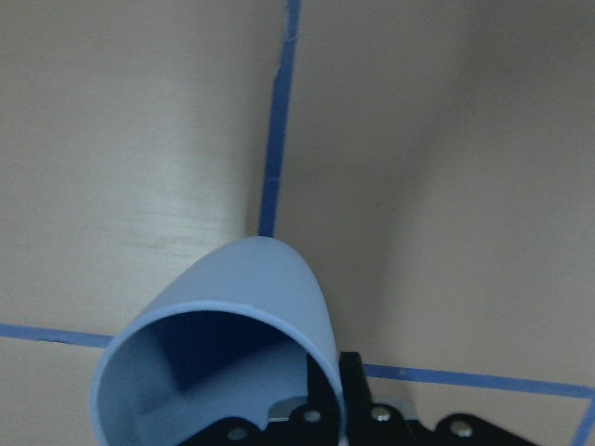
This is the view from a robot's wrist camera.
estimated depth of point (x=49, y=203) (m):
0.260
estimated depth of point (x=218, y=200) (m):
0.257
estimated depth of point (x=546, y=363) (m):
0.285
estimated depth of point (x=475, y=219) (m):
0.256
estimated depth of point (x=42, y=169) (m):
0.254
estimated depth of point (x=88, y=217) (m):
0.262
